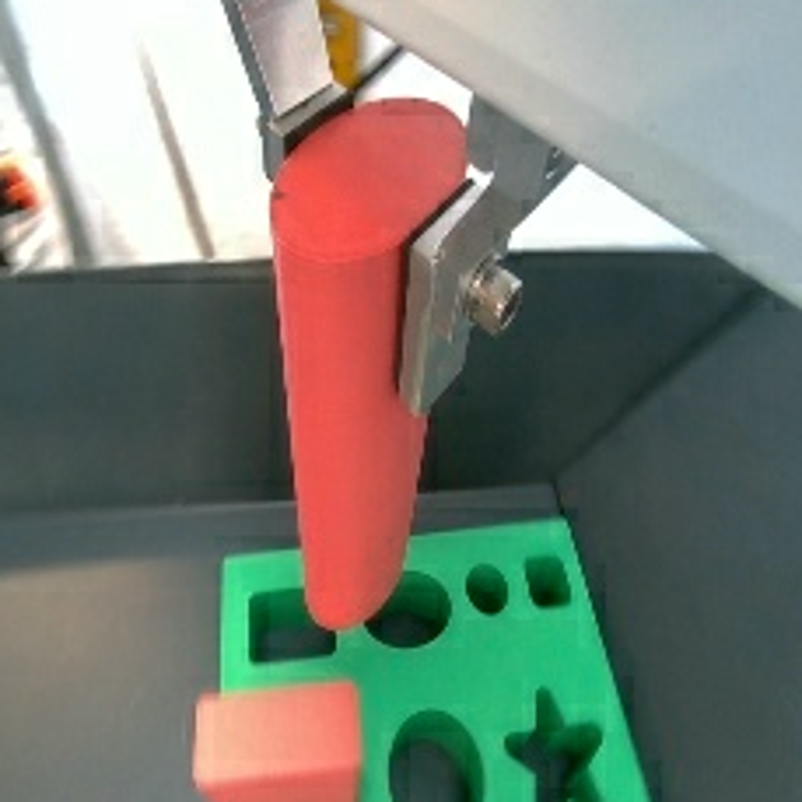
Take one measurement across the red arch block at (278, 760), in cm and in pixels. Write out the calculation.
Actual span ≈ 6.3 cm
Edges: (193, 766), (361, 755)
Span in the image = √((361 - 193)² + (766 - 755)²) = 168 px
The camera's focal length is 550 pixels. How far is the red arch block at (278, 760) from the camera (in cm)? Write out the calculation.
Depth = focal length × actual span / span in the image = 550 × 6.3 / 168 = 20.6 cm
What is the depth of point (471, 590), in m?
0.371
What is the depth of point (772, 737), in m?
0.291
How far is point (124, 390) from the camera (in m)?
0.375
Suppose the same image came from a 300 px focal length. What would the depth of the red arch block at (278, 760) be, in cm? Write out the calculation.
Depth = focal length × actual span / span in the image = 300 × 6.3 / 168 = 11.2 cm
